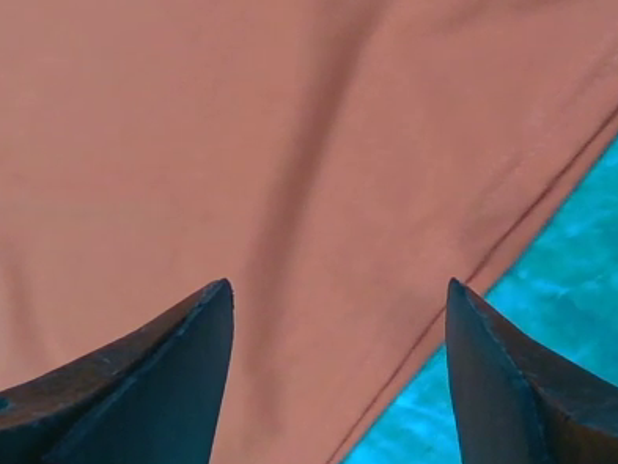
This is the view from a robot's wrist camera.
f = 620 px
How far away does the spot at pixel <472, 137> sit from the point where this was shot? Around 20.9 centimeters
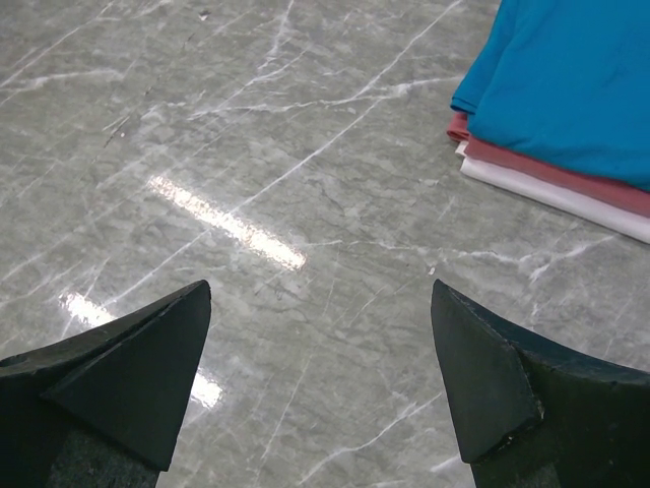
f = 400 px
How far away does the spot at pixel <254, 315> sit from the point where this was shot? Around 34.4 centimeters
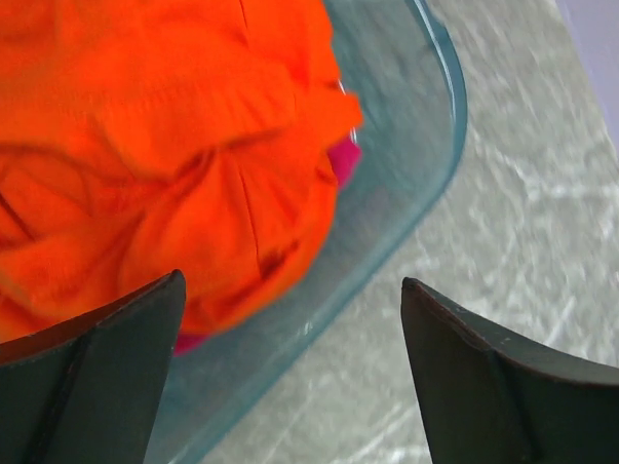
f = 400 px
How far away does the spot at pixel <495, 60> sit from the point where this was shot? Around 39.1 centimeters
